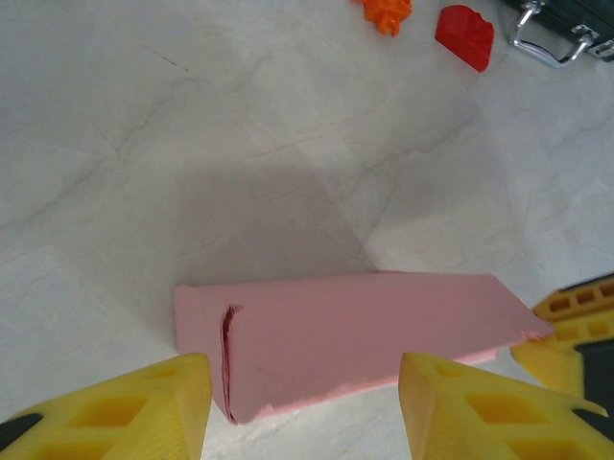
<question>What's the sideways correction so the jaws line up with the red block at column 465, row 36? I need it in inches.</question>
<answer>5.7 right</answer>
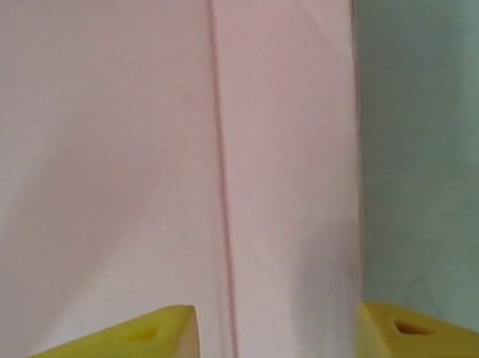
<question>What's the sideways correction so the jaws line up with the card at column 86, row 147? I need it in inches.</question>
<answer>2.0 left</answer>
